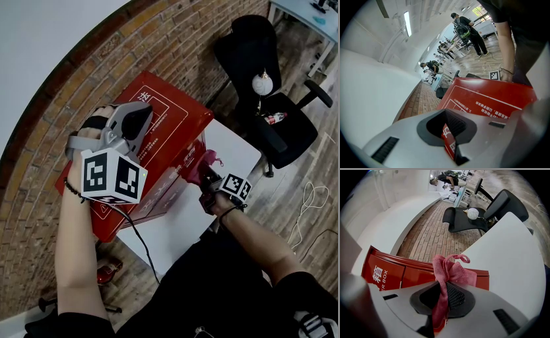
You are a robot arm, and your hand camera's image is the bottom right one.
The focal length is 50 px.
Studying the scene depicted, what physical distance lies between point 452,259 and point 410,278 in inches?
20.95

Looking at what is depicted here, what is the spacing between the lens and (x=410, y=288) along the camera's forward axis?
0.062 m

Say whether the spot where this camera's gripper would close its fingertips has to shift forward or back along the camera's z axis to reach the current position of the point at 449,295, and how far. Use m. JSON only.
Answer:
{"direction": "back", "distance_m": 0.021}

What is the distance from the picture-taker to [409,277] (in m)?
0.103

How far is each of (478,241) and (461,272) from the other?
0.278 meters

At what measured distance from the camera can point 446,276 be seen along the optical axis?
10.2cm

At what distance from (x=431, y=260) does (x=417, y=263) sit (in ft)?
1.398

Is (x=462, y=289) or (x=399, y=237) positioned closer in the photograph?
(x=462, y=289)

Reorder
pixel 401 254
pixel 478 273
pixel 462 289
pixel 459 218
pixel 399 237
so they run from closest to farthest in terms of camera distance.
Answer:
pixel 462 289, pixel 478 273, pixel 399 237, pixel 401 254, pixel 459 218

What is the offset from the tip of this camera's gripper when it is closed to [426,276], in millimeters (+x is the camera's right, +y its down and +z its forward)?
(-35, -5, 8)

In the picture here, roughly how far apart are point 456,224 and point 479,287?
0.746 metres

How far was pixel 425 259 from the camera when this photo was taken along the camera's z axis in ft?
1.732

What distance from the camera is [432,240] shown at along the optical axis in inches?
24.91

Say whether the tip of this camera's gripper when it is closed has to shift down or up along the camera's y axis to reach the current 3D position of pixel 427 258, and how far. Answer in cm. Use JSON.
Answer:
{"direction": "up", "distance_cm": 3.3}

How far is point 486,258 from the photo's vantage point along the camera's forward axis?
20.2 centimetres

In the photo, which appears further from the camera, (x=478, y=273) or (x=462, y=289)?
(x=478, y=273)

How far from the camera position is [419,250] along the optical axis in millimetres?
551

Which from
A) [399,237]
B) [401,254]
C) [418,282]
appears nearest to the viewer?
[418,282]

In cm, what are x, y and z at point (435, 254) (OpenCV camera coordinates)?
(-9.0, -2.5, 57.6)

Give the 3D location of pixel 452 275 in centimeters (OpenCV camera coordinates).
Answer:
(2.0, 4.1, 10.6)

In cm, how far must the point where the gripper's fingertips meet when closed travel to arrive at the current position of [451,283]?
2.7

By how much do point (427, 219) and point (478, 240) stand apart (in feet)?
3.154

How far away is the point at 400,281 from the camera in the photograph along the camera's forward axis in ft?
0.308

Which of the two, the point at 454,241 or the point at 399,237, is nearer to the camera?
the point at 399,237

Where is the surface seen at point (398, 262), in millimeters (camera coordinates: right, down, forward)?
(-126, 15, 109)

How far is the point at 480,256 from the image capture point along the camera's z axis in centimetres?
24.0

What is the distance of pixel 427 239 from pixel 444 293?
2.140ft
